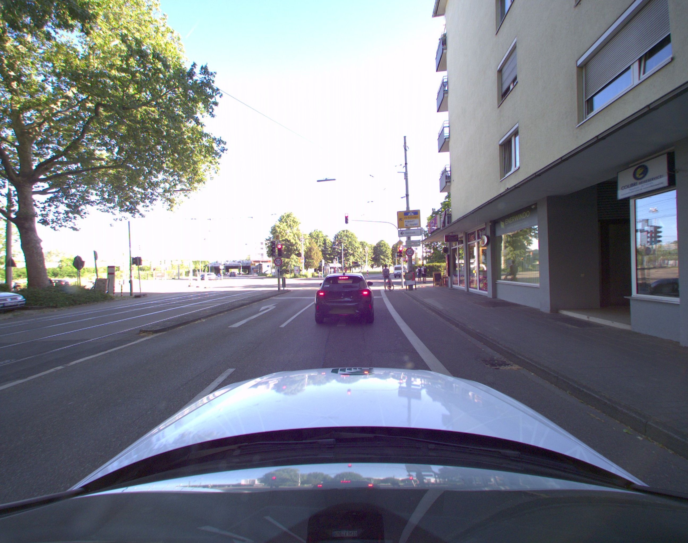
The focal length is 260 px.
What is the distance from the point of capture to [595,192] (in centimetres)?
690

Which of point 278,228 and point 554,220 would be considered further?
point 278,228

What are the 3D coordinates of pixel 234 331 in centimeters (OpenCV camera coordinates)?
(-290, 153, 652)

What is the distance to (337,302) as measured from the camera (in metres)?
7.00

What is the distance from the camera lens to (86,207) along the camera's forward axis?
723 inches

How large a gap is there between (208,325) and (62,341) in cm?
289

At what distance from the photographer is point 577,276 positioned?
6968 mm

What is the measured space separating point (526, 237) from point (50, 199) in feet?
87.7

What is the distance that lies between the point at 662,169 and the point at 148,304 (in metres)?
17.7

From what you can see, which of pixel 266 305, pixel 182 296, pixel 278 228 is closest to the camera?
pixel 266 305

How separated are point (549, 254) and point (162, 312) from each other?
1319 cm

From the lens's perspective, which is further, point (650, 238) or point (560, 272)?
point (560, 272)

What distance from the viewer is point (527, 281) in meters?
9.35

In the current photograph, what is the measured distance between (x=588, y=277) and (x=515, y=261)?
324 cm

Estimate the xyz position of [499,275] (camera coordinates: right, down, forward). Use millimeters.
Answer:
(6171, 238, 10556)

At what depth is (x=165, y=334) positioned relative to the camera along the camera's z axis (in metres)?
6.36

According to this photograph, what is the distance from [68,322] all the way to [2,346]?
336 cm

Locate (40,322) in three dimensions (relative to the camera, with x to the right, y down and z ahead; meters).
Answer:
(-10.31, 1.73, 8.61)

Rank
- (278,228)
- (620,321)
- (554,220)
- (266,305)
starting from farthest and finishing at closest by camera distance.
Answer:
1. (278,228)
2. (266,305)
3. (554,220)
4. (620,321)

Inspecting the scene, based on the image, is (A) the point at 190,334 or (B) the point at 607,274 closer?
(A) the point at 190,334

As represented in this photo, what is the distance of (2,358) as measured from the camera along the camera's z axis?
4694 mm

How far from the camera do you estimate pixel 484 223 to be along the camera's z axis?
1113cm

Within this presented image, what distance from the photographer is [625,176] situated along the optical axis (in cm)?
483
